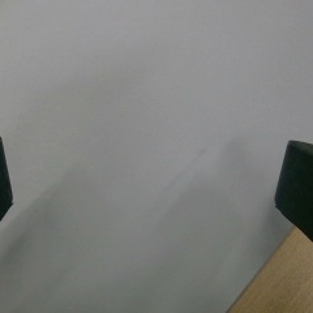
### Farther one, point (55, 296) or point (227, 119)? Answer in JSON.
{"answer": "point (227, 119)"}

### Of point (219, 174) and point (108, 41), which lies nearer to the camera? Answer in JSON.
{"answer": "point (219, 174)"}

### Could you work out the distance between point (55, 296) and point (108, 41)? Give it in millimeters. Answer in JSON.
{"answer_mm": 124}

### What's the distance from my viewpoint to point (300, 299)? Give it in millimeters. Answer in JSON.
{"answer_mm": 115}

